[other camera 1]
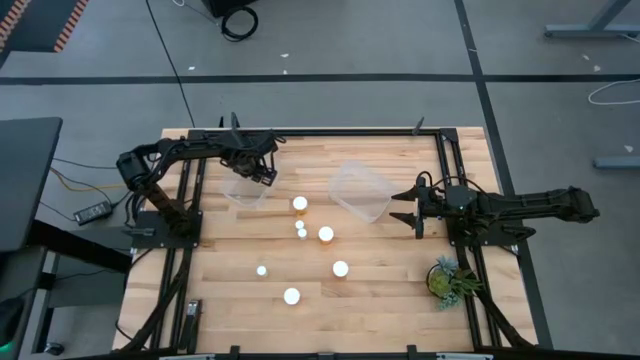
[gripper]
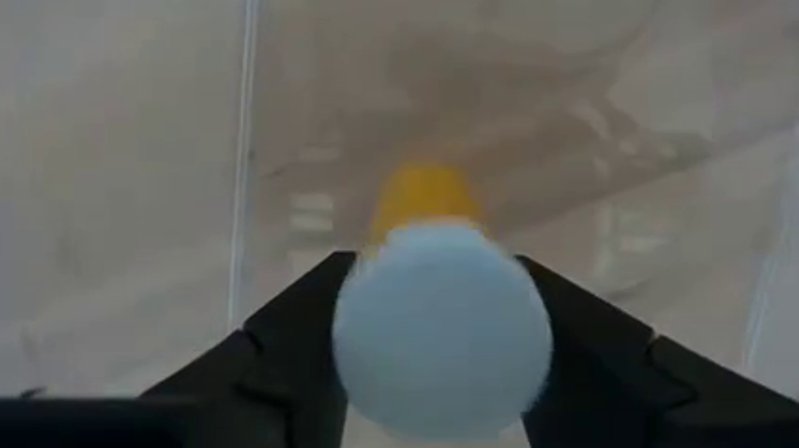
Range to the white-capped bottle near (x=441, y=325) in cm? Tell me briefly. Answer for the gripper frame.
About 7.5 cm.
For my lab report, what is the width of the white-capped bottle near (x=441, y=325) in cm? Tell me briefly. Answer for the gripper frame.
It's about 2.7 cm across.
